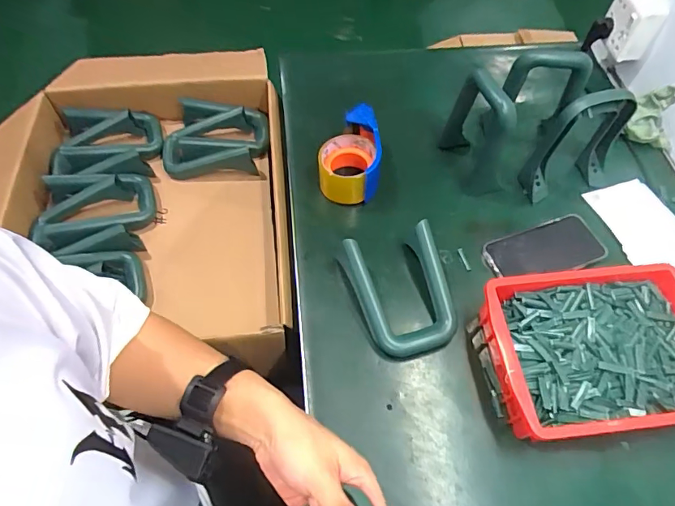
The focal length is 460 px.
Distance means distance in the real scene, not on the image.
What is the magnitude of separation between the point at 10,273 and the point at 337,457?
28.2cm

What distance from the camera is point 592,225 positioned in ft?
2.218

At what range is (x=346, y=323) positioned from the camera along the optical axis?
59.5cm

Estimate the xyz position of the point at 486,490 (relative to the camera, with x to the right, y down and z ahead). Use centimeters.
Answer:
(16.1, 25.7, 49.5)

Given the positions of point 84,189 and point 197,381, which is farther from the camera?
point 84,189

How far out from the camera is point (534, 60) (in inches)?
25.29

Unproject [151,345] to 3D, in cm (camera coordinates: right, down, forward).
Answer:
(-18.1, 9.0, 44.5)

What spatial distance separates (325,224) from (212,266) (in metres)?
0.219

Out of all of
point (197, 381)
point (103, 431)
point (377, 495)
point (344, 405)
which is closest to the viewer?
point (103, 431)

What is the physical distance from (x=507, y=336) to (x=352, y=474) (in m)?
0.231

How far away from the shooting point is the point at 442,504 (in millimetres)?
482

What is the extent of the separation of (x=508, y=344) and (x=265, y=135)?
55.1 centimetres

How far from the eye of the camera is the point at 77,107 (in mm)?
834

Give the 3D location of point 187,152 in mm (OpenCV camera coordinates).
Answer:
(-263, -177, 803)

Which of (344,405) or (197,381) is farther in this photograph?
(344,405)

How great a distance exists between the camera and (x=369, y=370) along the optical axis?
0.562 meters

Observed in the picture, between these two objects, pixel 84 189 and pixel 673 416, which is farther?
pixel 84 189

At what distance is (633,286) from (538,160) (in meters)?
0.221

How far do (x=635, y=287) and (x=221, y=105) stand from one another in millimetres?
729

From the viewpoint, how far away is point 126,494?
318mm

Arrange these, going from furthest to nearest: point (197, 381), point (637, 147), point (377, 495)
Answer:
point (637, 147) > point (197, 381) > point (377, 495)

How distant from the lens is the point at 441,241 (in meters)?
0.650

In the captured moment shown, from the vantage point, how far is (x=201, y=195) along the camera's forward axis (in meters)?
0.782
